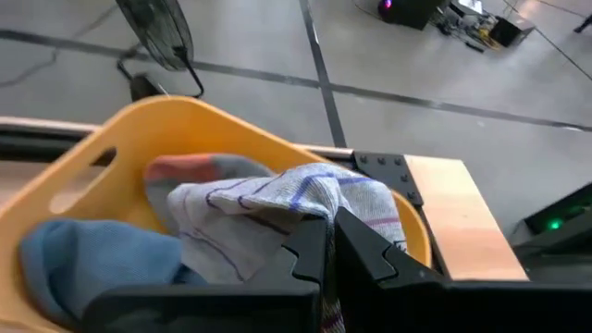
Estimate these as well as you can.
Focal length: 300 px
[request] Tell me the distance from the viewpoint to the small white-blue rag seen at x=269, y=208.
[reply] 10.6 cm
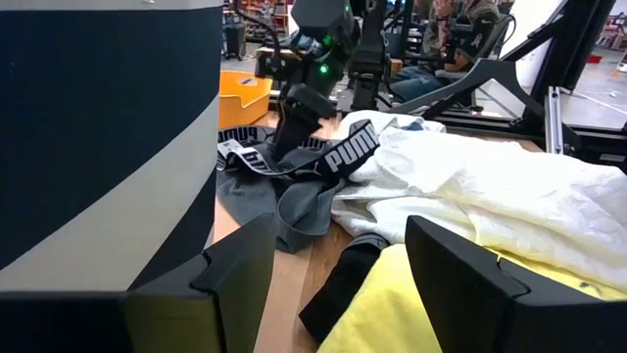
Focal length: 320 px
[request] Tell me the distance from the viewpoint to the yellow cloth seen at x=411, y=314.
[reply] 20.1 cm
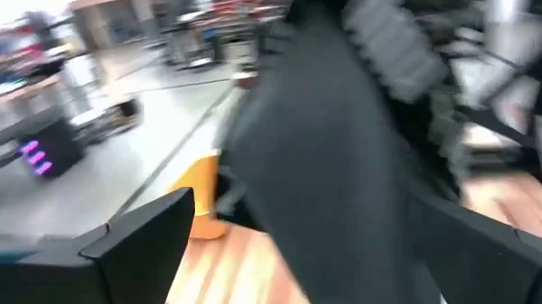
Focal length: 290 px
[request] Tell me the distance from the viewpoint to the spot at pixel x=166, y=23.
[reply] 446.5 cm
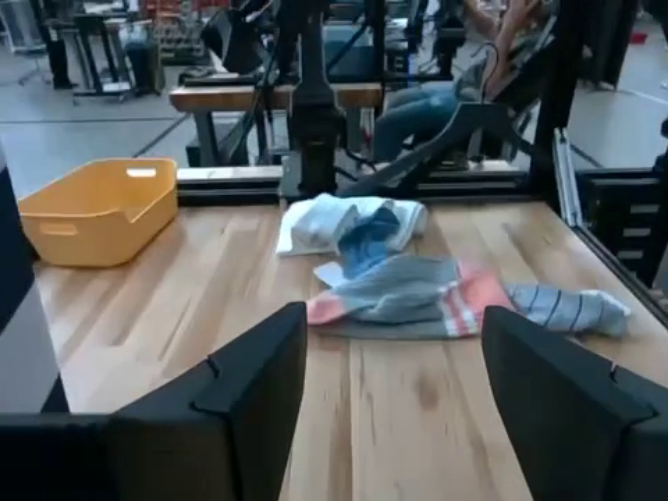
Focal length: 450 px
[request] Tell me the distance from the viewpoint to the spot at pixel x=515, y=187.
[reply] 79.6 cm
